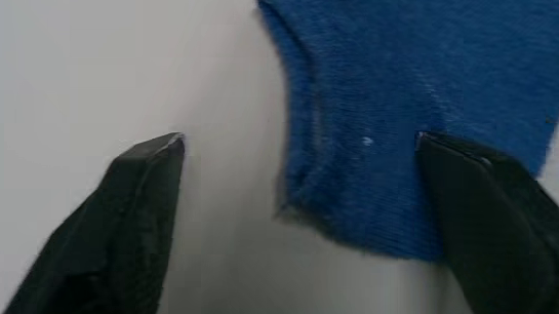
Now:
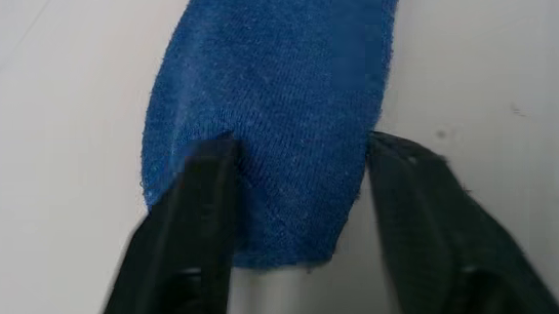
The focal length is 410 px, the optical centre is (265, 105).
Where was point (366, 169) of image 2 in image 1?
on the gripper
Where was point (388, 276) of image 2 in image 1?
on the gripper
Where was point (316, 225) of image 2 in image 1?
moved
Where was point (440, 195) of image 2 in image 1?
on the gripper
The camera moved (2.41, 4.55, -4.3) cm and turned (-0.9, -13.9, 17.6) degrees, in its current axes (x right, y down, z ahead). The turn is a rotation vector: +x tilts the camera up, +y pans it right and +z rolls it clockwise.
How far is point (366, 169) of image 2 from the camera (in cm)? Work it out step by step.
Match in image 1: it moves with the camera, so can't triangulate
Depth ≈ 9.6 cm
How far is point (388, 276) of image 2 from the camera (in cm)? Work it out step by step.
Match in image 1: it moves with the camera, so can't triangulate
Depth ≈ 8.3 cm
